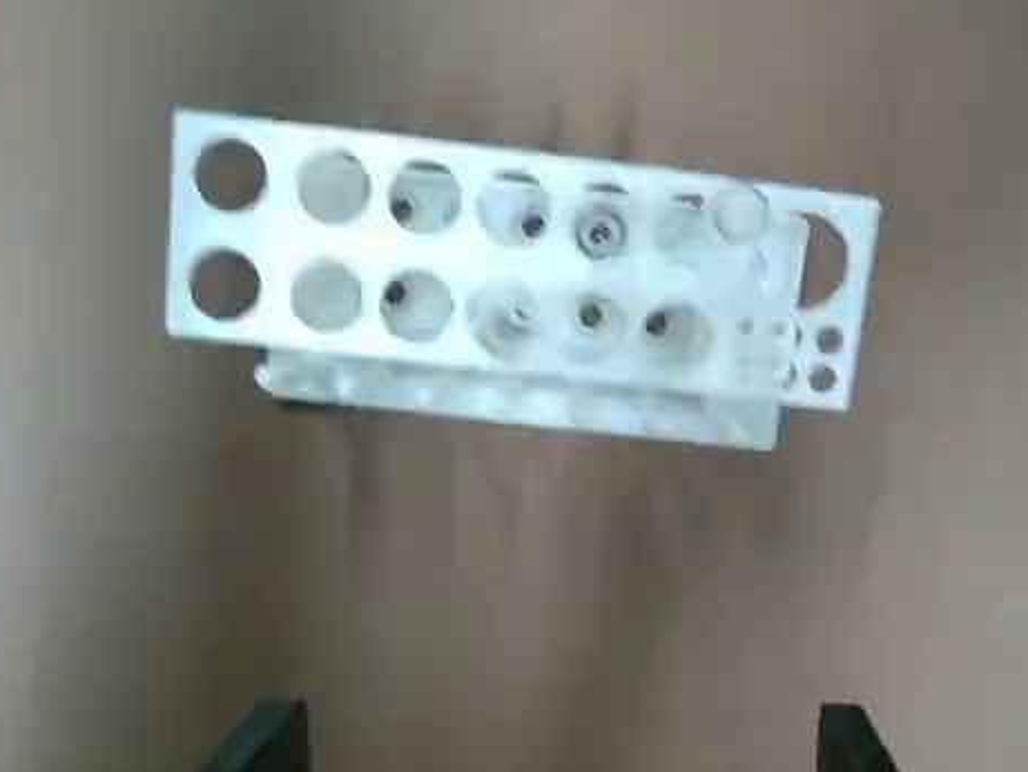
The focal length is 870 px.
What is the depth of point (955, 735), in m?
0.411
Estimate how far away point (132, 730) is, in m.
0.396
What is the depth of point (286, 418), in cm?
37.6
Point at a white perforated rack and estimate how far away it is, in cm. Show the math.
Location: (404, 273)
Endpoints: (170, 247), (861, 324)
Apparent span = √((861 - 170)² + (324 - 247)²) = 695 px
True span ≈ 22.1 cm
Distance = focal length × true span / apparent span = 870 × 22.1 / 695 = 27.7 cm
